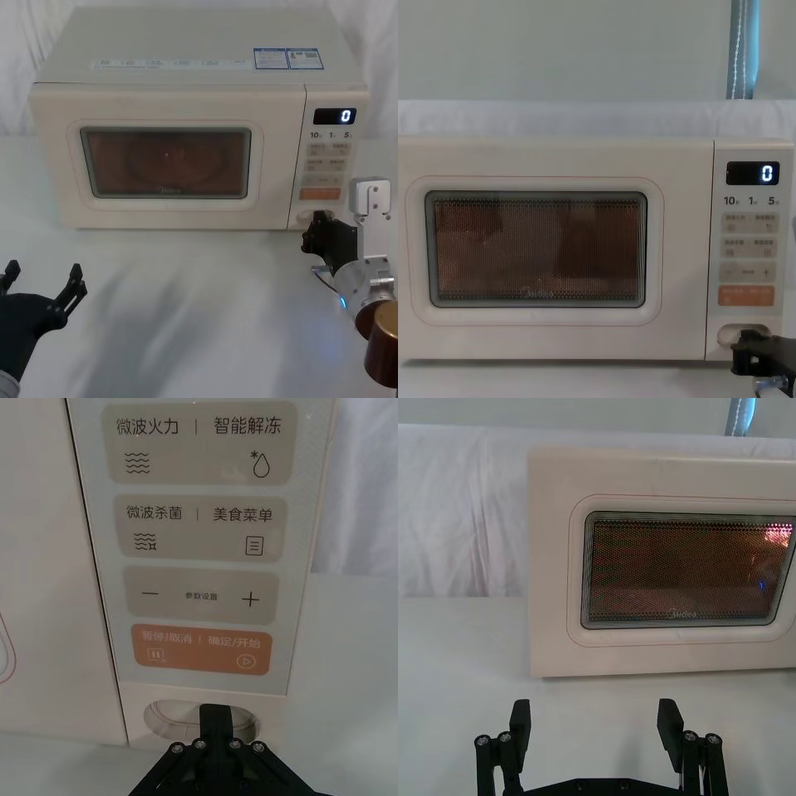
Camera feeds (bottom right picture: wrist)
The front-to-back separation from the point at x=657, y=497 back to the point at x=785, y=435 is 0.605 m.
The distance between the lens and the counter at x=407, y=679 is 0.373 m.
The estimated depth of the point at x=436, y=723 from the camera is 0.315 m.
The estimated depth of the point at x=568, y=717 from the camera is 0.334 m.
